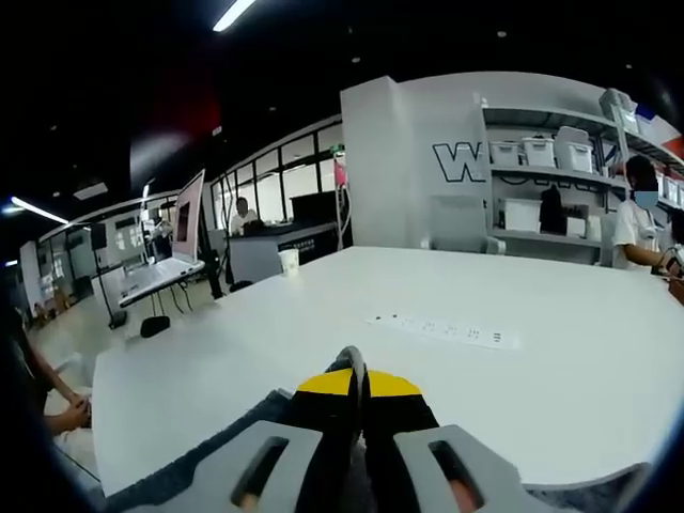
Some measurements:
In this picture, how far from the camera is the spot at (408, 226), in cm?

I'd estimate 244 cm.

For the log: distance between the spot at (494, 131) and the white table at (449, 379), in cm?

251 cm

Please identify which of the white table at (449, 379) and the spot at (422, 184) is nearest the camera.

The white table at (449, 379), it seems.

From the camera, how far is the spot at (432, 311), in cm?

43 cm.

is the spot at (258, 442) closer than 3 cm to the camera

No.

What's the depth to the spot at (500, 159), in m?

The spot at (500, 159) sits about 1.51 m away.

